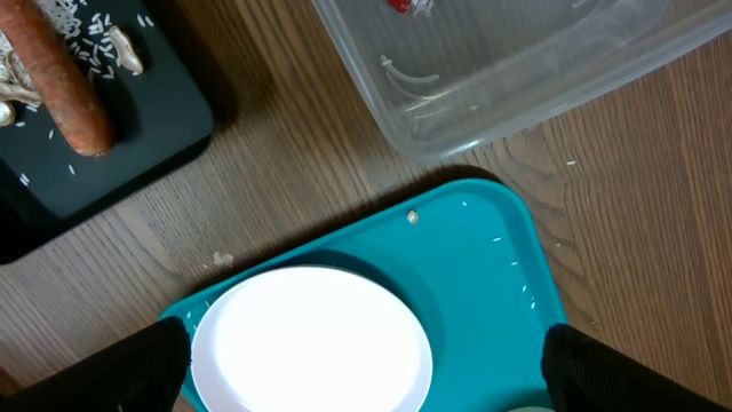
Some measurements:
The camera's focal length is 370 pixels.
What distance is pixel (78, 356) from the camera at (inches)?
12.0
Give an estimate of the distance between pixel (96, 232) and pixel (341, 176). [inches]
7.3
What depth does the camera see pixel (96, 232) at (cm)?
27.0
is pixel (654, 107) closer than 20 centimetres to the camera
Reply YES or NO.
NO
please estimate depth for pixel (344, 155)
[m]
0.257
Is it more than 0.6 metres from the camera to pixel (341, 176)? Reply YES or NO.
NO
